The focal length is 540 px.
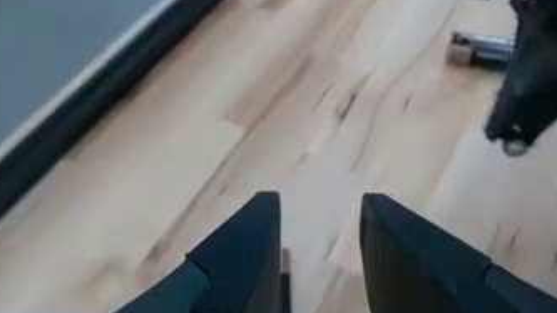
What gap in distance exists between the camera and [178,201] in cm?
34.9

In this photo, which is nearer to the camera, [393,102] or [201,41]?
[393,102]

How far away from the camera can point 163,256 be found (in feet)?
1.076

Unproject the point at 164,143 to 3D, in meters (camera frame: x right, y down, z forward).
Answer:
(-0.079, -0.010, 0.375)

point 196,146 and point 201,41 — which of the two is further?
point 201,41

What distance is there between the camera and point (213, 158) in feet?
1.211

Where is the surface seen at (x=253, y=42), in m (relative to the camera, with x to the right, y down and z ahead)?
(-0.020, -0.092, 0.432)

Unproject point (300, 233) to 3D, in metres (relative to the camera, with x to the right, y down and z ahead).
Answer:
(0.013, 0.047, 0.337)

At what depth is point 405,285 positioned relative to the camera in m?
0.080

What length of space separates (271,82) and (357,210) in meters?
0.121

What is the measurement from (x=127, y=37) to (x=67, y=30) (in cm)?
136.9

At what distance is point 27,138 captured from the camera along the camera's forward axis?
359 mm

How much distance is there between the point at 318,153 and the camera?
371mm

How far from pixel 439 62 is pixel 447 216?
0.447 ft

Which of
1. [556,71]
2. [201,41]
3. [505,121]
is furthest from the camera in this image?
[201,41]

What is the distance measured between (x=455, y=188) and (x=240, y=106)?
0.524ft

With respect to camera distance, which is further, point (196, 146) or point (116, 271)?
point (196, 146)

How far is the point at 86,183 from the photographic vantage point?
35.7 cm

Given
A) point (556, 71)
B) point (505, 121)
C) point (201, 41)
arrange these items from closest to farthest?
point (556, 71), point (505, 121), point (201, 41)

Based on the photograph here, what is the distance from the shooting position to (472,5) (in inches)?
18.00

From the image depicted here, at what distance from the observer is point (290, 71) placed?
41.4 centimetres

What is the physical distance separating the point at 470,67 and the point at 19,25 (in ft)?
5.287

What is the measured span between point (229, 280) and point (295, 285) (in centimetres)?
25.6
